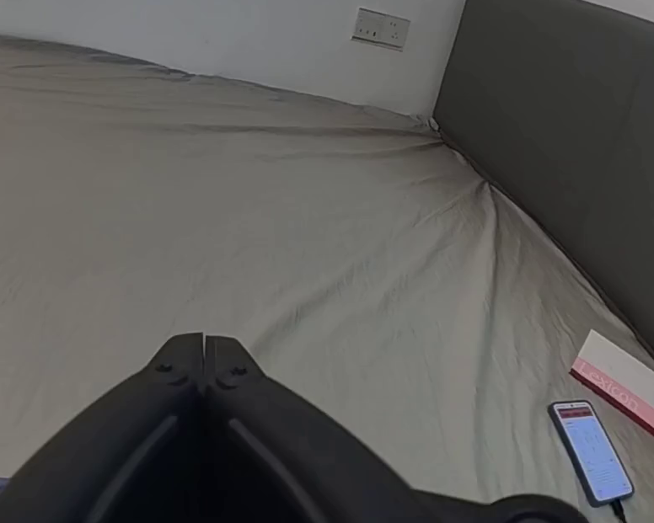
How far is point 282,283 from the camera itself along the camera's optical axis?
653 mm

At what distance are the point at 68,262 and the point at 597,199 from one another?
0.952 m

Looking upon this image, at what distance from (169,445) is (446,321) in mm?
648

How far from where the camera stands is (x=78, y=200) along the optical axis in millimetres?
635

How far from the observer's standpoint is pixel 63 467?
6.5 cm

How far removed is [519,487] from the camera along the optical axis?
1.608 feet

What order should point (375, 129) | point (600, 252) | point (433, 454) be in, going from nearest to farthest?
point (433, 454) → point (600, 252) → point (375, 129)

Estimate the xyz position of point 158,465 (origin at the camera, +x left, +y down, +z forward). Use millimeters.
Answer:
(27, 37, 78)

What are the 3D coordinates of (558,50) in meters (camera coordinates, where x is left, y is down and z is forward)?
(-0.574, -0.447, 0.998)

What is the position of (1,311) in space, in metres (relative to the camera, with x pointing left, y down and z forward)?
(0.340, 0.071, 0.435)

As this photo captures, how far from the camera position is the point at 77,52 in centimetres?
112.1

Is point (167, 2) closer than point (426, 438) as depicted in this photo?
No

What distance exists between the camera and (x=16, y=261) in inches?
19.57

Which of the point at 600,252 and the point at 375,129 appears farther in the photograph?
the point at 375,129

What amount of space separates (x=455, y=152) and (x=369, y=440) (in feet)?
3.452

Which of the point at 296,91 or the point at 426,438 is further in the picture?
the point at 296,91

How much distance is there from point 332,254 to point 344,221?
112 mm

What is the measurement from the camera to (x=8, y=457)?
32.9 centimetres

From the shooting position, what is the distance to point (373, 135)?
127.6 cm

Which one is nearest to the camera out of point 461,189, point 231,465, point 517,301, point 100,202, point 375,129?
point 231,465

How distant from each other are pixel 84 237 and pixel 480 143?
42.10 inches

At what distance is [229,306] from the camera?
0.582 metres

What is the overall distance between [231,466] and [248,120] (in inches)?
42.82
